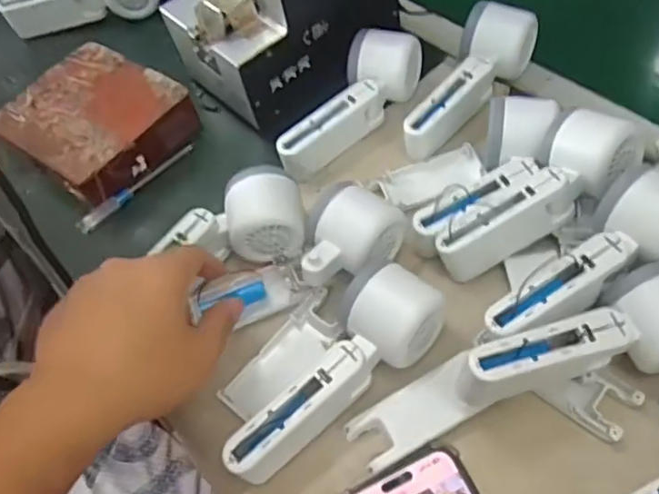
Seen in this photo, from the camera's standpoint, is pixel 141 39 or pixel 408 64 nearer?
pixel 408 64

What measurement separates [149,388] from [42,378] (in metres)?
0.053

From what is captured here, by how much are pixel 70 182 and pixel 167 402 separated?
247 mm

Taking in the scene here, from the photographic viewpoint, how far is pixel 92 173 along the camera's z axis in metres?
0.522

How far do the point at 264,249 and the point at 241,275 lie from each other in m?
0.032

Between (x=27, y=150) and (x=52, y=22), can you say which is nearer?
(x=27, y=150)

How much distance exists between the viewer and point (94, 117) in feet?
1.831

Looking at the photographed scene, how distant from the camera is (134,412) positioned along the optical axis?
338 mm

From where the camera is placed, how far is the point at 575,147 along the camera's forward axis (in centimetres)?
43.2

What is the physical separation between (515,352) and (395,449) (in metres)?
0.095

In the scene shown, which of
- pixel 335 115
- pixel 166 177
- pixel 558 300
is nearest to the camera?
pixel 558 300

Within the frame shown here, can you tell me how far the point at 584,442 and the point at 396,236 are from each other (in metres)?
0.189

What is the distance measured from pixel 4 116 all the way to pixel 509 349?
1.581 ft

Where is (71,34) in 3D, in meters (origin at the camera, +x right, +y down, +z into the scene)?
(-0.291, -0.241, 0.717)

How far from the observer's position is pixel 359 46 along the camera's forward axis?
541 millimetres

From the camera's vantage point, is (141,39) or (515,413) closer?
(515,413)

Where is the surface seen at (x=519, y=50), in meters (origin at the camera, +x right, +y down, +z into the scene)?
(0.165, -0.171, 0.528)

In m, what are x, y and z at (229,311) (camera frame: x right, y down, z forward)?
(-0.067, 0.043, 0.419)

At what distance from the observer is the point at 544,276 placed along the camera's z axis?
383 mm

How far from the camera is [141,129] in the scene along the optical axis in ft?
1.780

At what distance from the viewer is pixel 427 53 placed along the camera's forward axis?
0.609 m

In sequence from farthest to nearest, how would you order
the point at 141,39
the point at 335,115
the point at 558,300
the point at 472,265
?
the point at 141,39
the point at 335,115
the point at 472,265
the point at 558,300

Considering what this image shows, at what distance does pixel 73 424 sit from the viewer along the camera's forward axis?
307 millimetres
